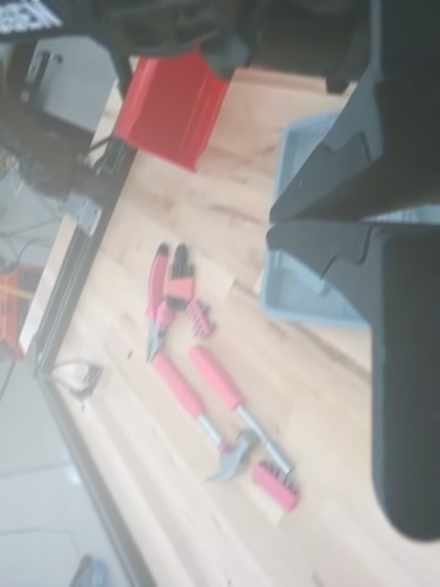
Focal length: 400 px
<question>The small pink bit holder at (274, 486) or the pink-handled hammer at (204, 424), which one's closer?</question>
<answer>small pink bit holder</answer>
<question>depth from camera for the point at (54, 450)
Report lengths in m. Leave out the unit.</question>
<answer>2.33</answer>
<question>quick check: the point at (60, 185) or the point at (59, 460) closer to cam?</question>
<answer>point at (60, 185)</answer>
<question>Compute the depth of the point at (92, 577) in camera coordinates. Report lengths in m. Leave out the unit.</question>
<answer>1.89</answer>
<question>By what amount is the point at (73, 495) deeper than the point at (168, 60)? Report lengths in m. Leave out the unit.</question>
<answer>1.64</answer>
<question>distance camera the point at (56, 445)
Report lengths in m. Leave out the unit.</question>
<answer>2.31</answer>
